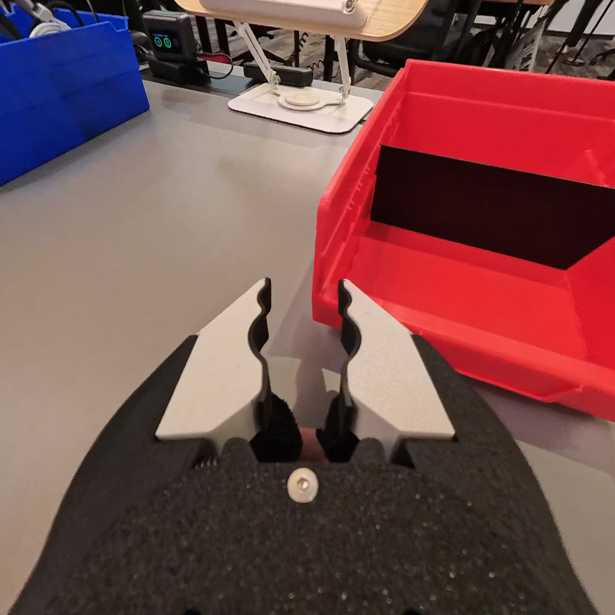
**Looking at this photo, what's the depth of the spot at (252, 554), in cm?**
4.1

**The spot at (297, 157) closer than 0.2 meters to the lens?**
no

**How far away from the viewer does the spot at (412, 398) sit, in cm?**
7.1

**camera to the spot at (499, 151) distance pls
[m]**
0.291

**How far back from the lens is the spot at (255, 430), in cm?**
7.6

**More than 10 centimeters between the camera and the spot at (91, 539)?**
no

